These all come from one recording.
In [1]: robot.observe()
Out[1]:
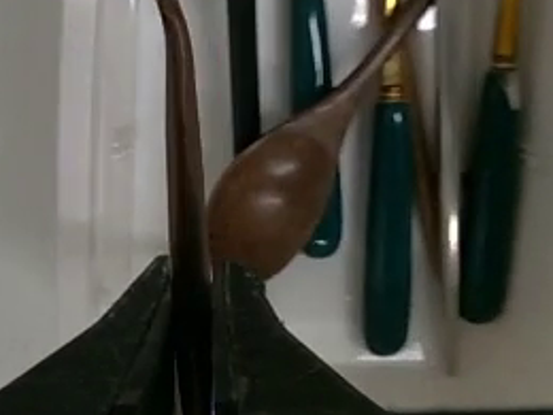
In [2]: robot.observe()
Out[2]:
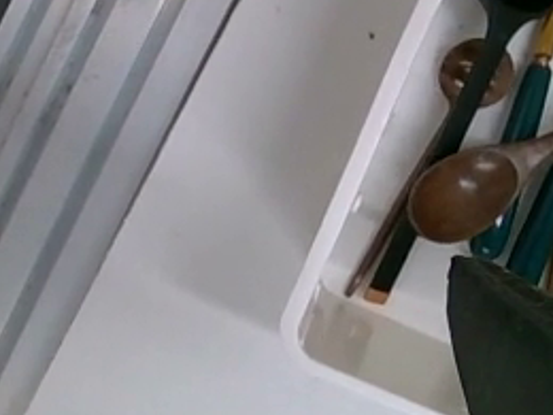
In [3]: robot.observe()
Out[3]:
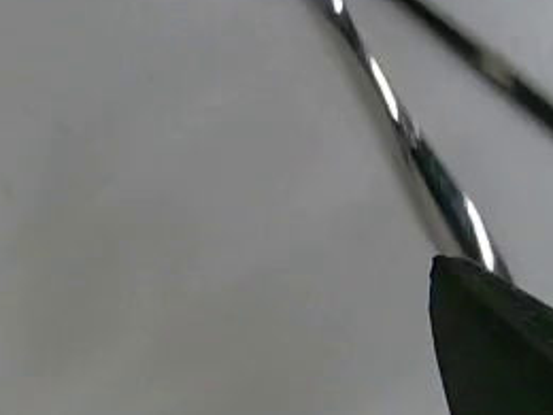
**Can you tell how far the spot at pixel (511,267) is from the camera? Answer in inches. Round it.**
11 in

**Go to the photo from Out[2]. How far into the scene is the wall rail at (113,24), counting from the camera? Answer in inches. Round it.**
15 in

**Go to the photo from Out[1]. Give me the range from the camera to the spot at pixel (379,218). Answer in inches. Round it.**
10 in

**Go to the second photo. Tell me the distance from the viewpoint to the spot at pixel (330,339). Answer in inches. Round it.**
12 in

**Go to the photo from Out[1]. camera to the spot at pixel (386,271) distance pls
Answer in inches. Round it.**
11 in

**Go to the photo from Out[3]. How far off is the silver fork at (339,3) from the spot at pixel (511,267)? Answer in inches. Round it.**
4 in

